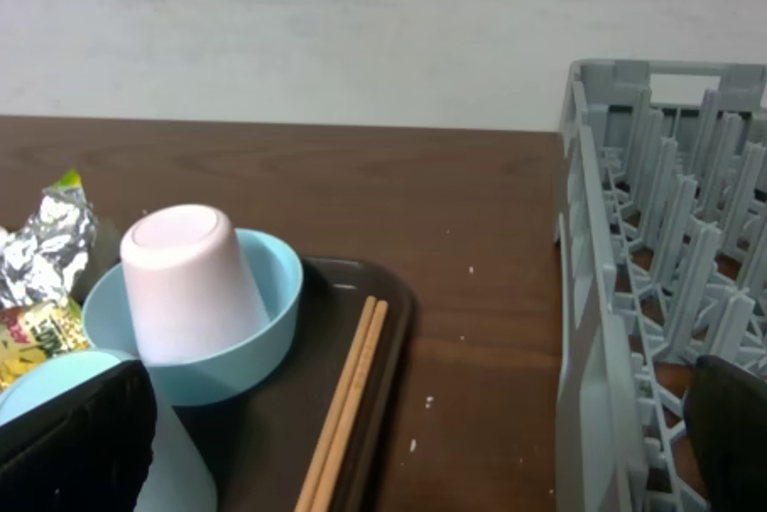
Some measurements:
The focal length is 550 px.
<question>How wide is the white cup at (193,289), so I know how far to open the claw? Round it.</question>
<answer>Approximately 6 cm</answer>
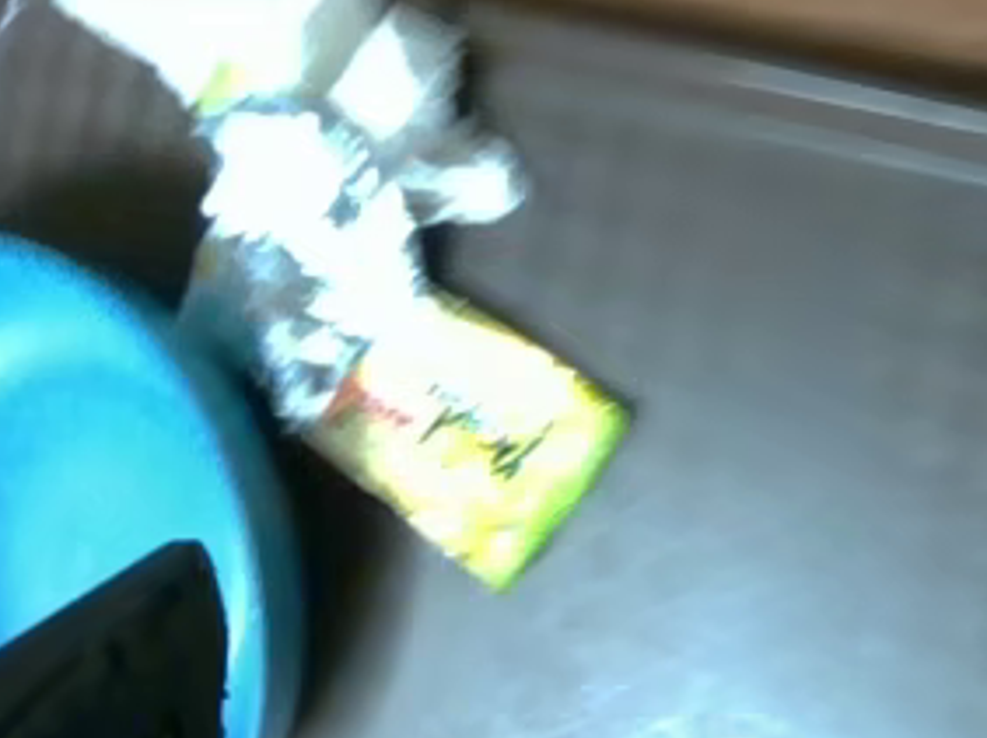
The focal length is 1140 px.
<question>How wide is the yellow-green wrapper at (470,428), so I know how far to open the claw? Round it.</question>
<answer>Approximately 7 cm</answer>
